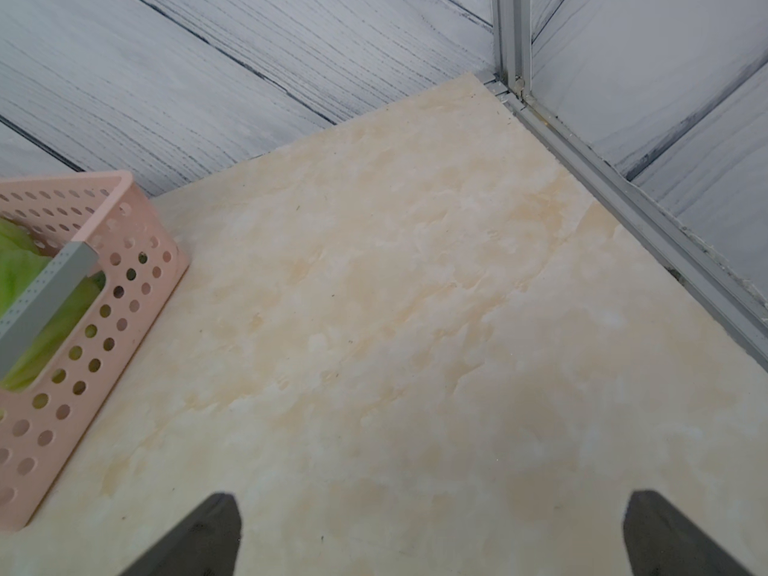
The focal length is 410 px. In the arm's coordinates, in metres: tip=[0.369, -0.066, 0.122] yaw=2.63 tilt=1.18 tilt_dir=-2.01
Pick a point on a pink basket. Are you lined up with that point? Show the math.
Pink basket: at (46, 415)
Spot straight below the gripper: (479, 555)
Offset right in the picture ≈ -0.233 m
Offset up in the picture ≈ 0.060 m
Picture right, in the arm's axes = (cos(yaw), sin(yaw)) = (cos(2.63), sin(2.63)) = (-0.872, 0.490)
Picture up, in the arm's axes = (-sin(yaw), cos(yaw)) = (-0.490, -0.872)
Move = offset right × picture right + offset up × picture up = -0.233 × (-0.872, 0.490) + 0.060 × (-0.490, -0.872) = (0.174, -0.166) m
Goal = tip + move = (0.369, -0.066) + (0.174, -0.166) = (0.543, -0.232) m
Length of the move = √(0.174² + (-0.166)²) = 0.240 m
Lined up (within 0.02 m)? 0.240 ≥ 0.02, so no
